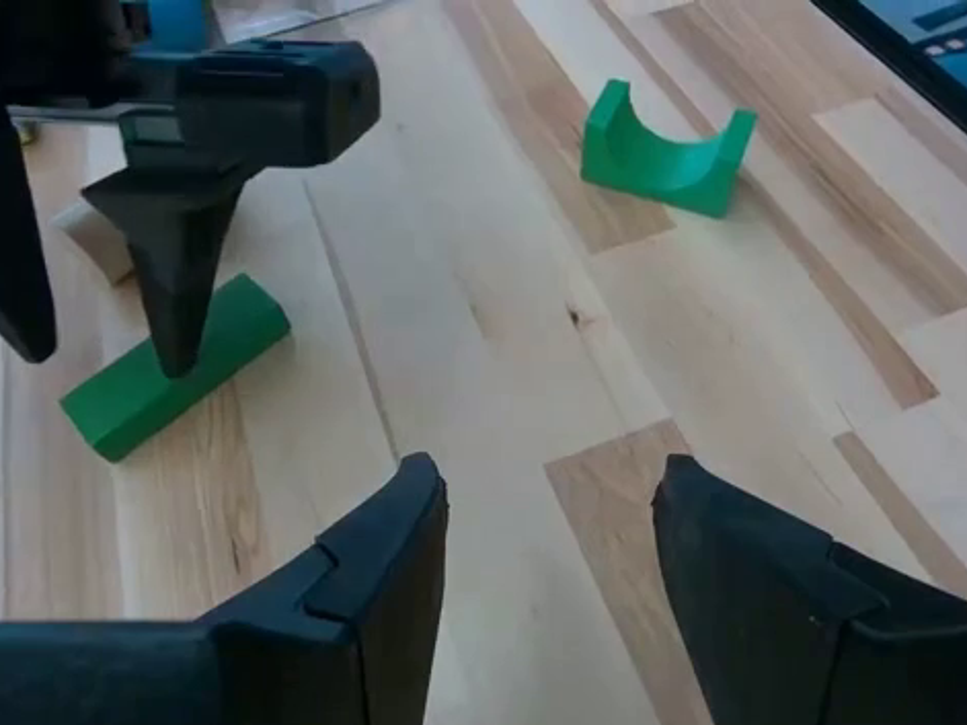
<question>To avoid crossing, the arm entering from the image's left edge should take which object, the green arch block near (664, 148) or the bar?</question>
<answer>the bar</answer>
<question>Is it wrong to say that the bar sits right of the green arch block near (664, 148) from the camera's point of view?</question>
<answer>yes</answer>
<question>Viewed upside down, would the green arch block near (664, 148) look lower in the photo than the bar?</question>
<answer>yes</answer>
